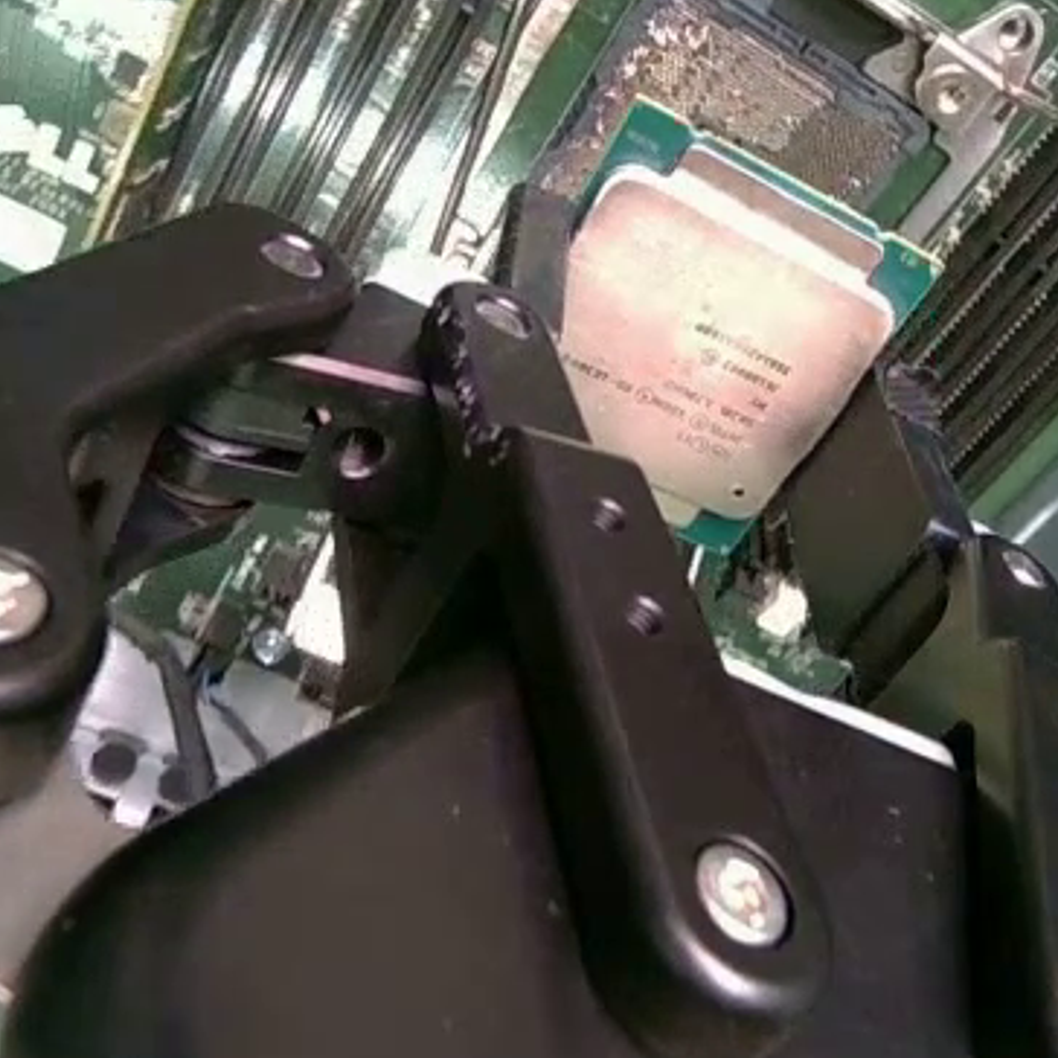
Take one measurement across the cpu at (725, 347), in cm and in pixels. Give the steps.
True size ~ 4.1 cm
Endpoints: (567, 255), (836, 411)
Size in pixels = sqrt((836 - 567)**2 + (411 - 255)**2) = 311 px
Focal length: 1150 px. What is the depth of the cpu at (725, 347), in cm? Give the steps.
Depth = focal length * true size / size in pixels = 1150 * 4.1 / 311 = 15.2 cm
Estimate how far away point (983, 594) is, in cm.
11.4
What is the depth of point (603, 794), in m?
0.07
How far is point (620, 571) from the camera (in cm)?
8.2
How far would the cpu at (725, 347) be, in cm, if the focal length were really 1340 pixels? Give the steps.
Depth = focal length * true size / size in pixels = 1340 * 4.1 / 311 = 17.7 cm
